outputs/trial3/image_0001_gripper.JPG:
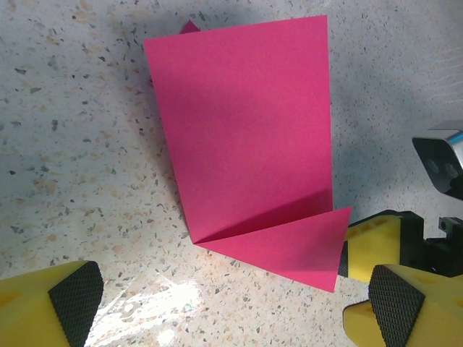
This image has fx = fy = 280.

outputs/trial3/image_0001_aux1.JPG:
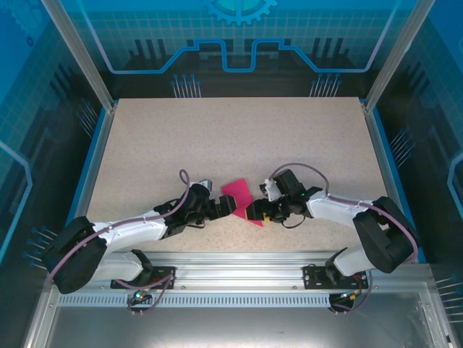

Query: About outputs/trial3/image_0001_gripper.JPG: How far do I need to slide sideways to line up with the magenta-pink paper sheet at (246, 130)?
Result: right 0.5 cm
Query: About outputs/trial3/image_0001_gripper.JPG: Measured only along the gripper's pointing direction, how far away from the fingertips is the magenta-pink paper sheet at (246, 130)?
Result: 6.7 cm
